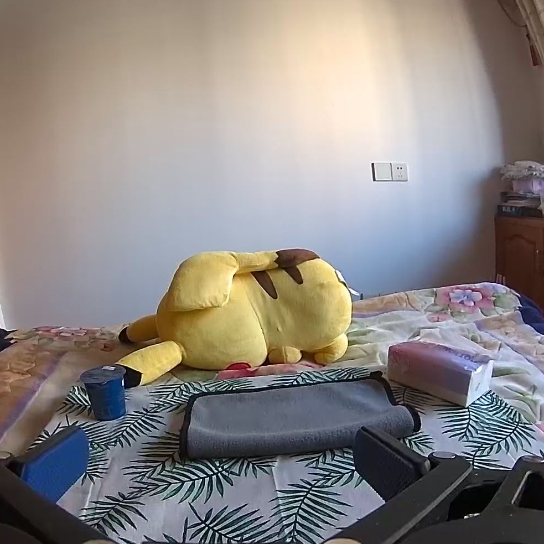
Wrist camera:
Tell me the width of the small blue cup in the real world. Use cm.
5.7
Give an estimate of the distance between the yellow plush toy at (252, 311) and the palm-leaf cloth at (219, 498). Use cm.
43.5
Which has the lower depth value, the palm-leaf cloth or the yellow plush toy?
palm-leaf cloth
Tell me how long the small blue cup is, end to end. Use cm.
8.1
